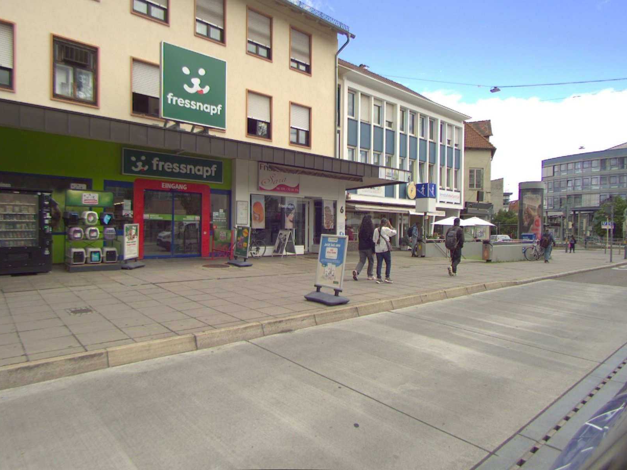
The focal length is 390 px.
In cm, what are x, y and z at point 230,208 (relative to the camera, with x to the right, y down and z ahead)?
(-303, -93, 1389)

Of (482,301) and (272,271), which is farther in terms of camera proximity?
(272,271)

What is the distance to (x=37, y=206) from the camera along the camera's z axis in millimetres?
8692

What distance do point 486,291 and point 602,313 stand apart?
2.25 meters

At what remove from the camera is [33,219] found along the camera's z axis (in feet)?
28.1

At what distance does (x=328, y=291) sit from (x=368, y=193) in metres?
16.2

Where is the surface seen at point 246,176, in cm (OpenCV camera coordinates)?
(-245, -206, 1400)

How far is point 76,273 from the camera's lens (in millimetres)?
8936

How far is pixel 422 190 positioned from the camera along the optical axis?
2085 cm

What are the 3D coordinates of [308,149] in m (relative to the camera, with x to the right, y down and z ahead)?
(-0.22, -3.47, 16.47)

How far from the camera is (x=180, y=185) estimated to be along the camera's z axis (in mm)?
12565

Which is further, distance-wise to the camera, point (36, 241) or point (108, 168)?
point (108, 168)

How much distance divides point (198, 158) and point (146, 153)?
1731 mm

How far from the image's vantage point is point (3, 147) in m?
9.32

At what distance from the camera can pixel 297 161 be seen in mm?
13245

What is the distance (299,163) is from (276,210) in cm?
758

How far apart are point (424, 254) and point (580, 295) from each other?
36.0ft

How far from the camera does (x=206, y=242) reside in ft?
43.5

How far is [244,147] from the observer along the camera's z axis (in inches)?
463

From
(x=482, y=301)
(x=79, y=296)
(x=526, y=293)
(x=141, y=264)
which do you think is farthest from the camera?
(x=141, y=264)

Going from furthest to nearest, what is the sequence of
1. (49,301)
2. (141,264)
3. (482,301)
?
(141,264), (482,301), (49,301)

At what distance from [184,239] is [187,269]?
7750mm

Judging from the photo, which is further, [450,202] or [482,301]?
[450,202]
